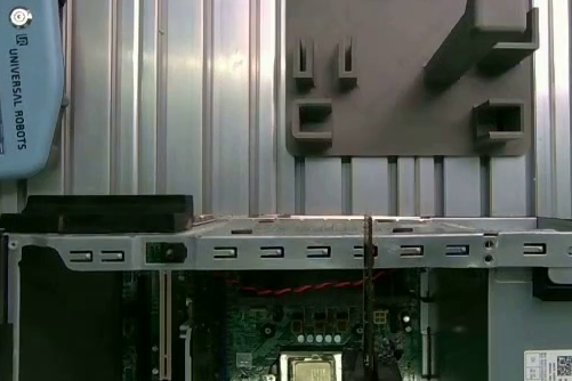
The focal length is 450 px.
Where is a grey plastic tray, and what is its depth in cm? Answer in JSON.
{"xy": [378, 2], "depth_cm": 37.9}
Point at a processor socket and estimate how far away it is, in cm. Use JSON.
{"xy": [312, 371], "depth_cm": 36.3}
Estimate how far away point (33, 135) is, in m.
0.344
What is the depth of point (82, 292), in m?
0.297
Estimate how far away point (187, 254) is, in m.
0.213
